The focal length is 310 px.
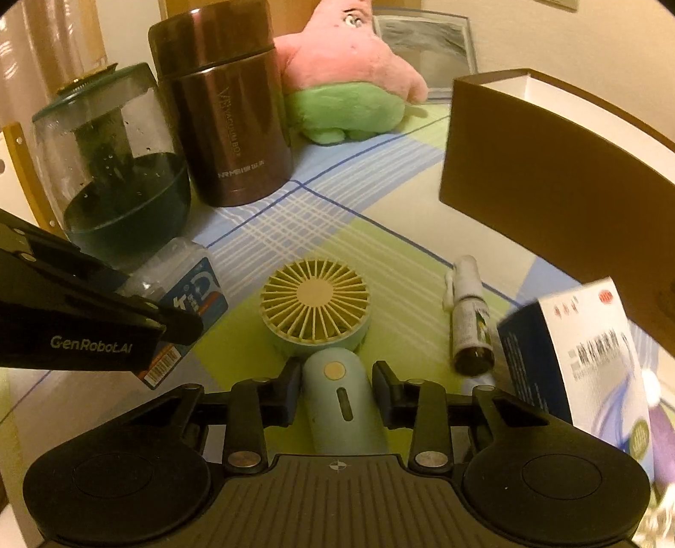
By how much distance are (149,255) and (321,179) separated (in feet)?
0.59

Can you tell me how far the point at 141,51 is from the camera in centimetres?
23.5

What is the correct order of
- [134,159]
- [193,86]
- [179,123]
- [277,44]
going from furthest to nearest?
[277,44], [179,123], [193,86], [134,159]

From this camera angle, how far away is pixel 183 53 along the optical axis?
0.612 feet

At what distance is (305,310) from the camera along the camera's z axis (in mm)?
143

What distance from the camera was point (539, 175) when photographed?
0.630 feet

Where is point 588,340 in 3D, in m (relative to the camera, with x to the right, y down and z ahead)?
(0.110, 0.027, 0.105)

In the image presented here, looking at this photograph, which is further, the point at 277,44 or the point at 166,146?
the point at 277,44

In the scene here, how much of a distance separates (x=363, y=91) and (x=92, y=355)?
336 millimetres

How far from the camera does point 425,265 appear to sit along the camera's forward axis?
0.23m

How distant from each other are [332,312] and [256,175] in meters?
0.19

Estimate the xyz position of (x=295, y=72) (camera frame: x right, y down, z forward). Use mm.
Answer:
(-45, -218, 294)

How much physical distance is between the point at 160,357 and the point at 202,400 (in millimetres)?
96

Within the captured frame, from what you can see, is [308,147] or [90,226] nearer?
[90,226]

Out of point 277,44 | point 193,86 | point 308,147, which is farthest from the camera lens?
point 308,147

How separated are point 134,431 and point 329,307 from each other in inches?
3.94

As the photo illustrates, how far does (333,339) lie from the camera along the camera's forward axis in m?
0.14

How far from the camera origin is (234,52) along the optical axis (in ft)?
0.65

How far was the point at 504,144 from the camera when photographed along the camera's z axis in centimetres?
20.0

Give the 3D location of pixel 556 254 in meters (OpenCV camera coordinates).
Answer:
(0.177, -0.018, 0.215)

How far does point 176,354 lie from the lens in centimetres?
17.1

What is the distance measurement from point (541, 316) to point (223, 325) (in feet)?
0.60
